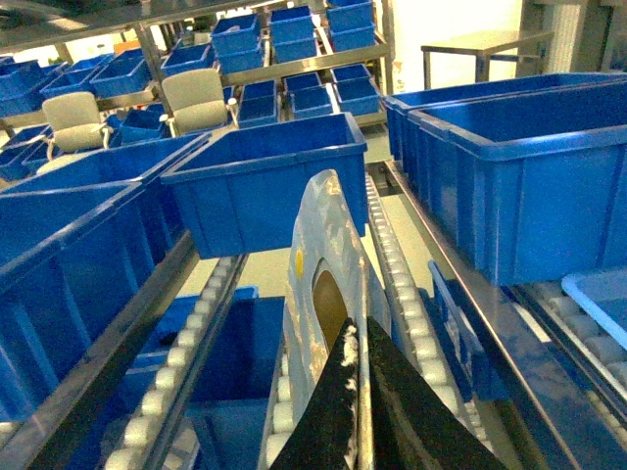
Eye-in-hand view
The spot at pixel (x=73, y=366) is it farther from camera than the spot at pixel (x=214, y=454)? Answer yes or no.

No

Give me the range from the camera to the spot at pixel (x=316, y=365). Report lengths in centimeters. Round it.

15

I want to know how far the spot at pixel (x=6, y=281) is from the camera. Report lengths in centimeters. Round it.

37

